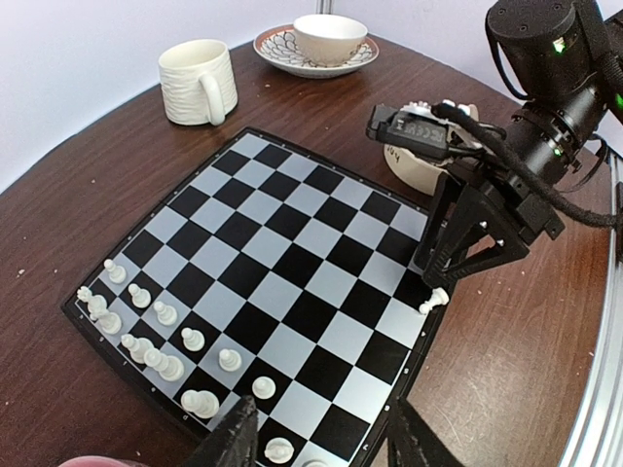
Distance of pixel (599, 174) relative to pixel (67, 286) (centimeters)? 76 centimeters
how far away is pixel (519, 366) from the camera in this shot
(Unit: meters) 0.24 meters
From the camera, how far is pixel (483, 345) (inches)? 10 inches
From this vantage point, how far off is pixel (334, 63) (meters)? 0.46 meters
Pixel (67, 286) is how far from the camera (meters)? 0.25 meters
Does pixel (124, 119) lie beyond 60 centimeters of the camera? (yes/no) no
